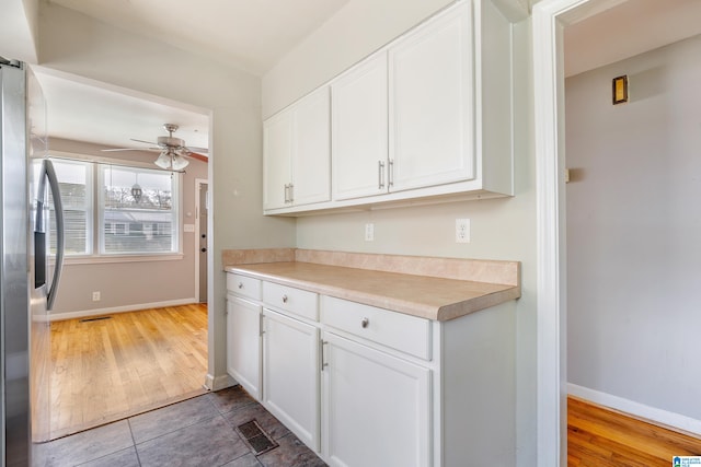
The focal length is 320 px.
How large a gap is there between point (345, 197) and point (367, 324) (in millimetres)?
847

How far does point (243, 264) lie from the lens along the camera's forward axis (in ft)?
8.13

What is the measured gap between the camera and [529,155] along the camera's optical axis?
1.41 metres

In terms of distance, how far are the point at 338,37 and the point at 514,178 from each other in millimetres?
1331

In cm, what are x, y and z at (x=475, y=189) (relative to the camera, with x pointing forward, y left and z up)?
(128, -51, 18)

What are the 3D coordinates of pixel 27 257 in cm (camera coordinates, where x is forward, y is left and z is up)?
(106, 108, -8)

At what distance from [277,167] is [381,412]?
1.85m

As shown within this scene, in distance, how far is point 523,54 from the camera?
142cm

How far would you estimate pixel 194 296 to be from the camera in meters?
5.17

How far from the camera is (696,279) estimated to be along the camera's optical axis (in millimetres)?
1825

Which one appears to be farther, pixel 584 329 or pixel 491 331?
pixel 584 329

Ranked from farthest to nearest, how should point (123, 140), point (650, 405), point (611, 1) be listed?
point (123, 140)
point (650, 405)
point (611, 1)

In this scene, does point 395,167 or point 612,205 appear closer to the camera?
point 395,167

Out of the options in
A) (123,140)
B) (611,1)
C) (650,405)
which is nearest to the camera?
(611,1)

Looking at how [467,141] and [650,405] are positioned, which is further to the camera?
[650,405]

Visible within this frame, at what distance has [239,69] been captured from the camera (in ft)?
8.29

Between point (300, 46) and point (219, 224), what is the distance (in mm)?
1413

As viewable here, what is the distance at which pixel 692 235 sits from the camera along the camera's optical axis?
6.01 ft

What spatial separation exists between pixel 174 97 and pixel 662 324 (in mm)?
3493

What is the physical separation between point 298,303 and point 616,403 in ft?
7.20

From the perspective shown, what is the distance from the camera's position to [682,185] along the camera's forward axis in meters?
1.87

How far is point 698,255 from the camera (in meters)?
1.82

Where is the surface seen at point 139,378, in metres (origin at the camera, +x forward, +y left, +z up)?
(2.49, 1.66, -1.14)
